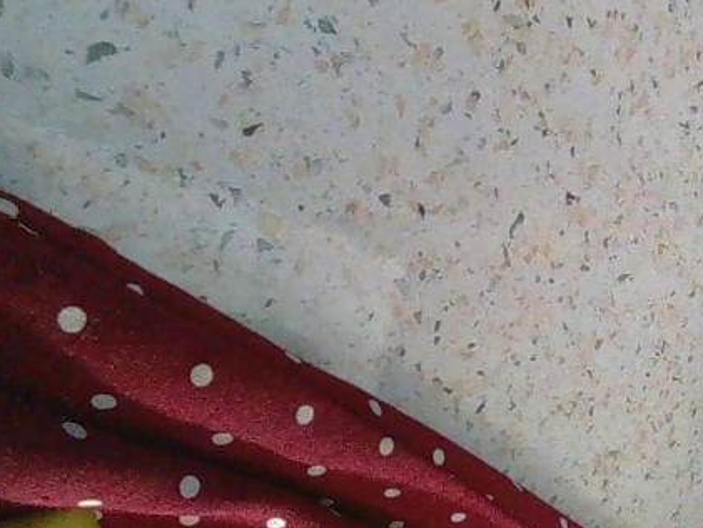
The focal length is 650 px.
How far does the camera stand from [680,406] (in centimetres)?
18.2

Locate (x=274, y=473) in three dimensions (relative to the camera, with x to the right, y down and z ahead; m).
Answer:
(-0.012, 0.033, 0.102)

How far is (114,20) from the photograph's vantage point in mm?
96

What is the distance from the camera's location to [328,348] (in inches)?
4.63

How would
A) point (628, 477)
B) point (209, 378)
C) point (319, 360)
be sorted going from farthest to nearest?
point (628, 477) > point (319, 360) > point (209, 378)

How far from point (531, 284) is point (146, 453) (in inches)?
3.54

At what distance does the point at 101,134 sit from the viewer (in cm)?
9.6

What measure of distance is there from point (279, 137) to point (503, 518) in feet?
0.28

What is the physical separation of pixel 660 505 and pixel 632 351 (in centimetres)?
5.2

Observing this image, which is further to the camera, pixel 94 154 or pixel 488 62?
pixel 488 62

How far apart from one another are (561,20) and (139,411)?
118 mm

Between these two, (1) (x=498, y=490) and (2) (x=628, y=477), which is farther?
(2) (x=628, y=477)

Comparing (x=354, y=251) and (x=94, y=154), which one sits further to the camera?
(x=354, y=251)

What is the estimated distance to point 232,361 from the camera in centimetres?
9.5

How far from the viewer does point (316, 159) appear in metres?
0.11

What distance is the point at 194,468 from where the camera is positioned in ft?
0.31

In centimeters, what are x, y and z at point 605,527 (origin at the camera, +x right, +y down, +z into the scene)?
(6.9, 7.1, 16.6)

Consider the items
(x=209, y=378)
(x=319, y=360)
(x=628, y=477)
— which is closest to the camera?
(x=209, y=378)

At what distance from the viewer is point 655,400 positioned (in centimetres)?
17.4

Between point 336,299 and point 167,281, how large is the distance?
0.03 metres

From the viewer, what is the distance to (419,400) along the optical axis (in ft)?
0.42

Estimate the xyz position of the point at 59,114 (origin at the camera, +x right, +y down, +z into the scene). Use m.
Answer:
(-0.040, -0.020, 0.093)

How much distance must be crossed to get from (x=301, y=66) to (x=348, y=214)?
0.086ft
